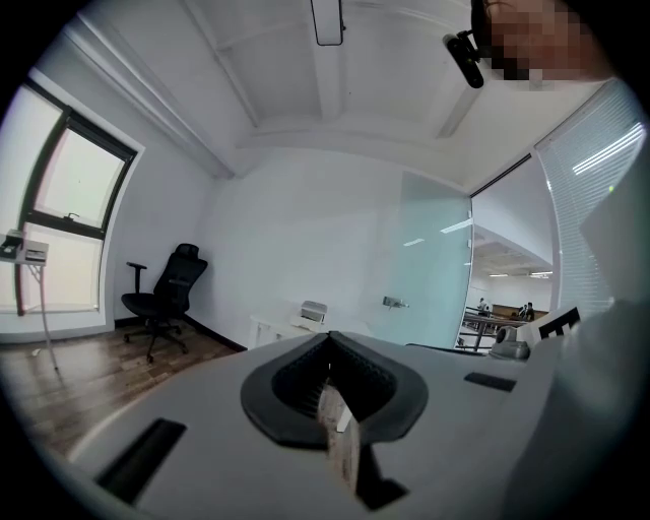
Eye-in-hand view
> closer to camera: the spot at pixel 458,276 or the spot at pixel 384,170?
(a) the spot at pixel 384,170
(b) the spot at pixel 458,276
b
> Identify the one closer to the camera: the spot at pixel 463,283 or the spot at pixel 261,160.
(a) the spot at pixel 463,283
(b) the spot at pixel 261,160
a
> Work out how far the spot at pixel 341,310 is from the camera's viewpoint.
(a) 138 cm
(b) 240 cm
a
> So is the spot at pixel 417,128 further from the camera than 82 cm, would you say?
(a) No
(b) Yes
b
